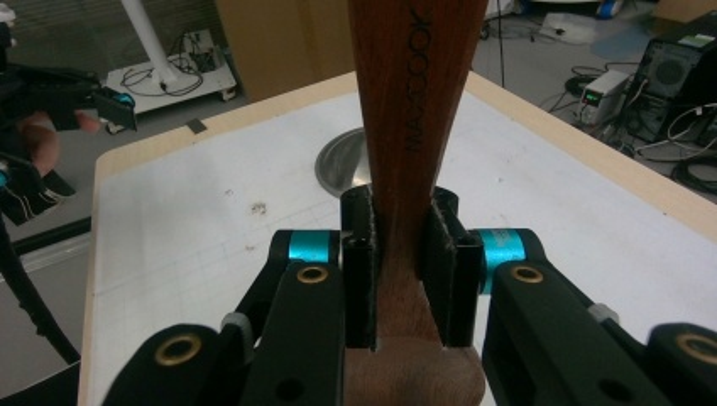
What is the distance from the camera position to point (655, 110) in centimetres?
133.3

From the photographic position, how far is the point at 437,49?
2.45 inches

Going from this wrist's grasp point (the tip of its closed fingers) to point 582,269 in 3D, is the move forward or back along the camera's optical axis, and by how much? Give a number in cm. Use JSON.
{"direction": "forward", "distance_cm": 19.4}

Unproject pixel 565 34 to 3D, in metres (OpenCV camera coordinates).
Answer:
(1.221, -0.988, 2.149)

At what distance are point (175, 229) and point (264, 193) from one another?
3.97 inches

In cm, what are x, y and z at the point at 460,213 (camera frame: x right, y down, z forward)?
(10.2, 1.2, 36.6)

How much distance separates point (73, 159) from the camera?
166.2cm

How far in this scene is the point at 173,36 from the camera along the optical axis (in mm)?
2153

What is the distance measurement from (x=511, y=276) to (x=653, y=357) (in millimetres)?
22

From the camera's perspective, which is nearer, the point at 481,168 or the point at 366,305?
the point at 366,305

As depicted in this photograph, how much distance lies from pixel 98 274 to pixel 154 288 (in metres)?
0.069

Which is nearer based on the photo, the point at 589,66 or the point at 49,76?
the point at 49,76

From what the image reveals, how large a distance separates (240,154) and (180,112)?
161.4 cm

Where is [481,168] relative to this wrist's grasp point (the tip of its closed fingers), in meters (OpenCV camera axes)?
(0.129, -0.045, 0.301)

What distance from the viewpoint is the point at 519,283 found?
64 mm

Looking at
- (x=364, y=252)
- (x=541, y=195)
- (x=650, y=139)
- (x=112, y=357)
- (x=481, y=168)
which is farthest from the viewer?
(x=650, y=139)

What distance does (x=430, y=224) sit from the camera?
90mm

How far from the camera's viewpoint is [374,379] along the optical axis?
0.343ft

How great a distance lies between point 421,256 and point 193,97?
2151 mm

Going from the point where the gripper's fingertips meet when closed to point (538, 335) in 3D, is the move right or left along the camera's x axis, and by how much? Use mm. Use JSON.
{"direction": "right", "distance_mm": 17}

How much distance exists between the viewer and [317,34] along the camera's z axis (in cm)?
178.1

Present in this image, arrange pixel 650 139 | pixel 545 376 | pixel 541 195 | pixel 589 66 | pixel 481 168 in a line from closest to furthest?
pixel 545 376, pixel 541 195, pixel 481 168, pixel 650 139, pixel 589 66

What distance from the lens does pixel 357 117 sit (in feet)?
1.698

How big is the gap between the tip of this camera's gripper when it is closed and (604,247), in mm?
295

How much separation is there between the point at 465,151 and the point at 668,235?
0.207m

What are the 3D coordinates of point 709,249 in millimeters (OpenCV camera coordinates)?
(296, 40, 309)
